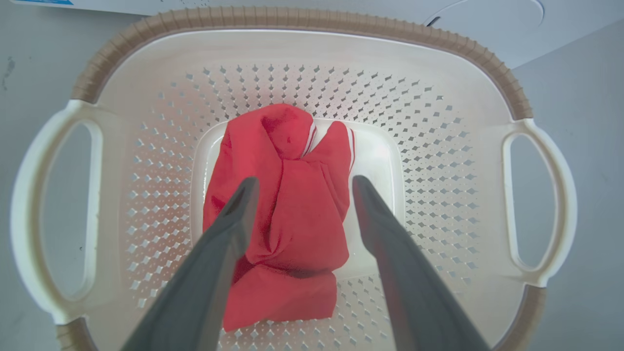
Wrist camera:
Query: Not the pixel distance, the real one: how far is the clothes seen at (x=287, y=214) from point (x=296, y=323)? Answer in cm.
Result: Estimated: 9.9 cm.
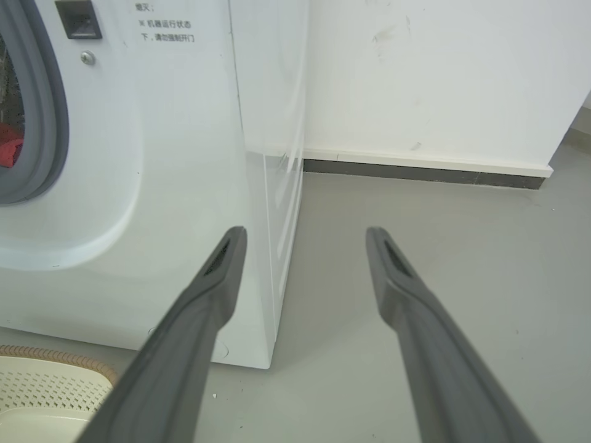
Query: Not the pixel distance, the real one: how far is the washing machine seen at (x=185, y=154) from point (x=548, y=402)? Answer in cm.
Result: Estimated: 61.2 cm.
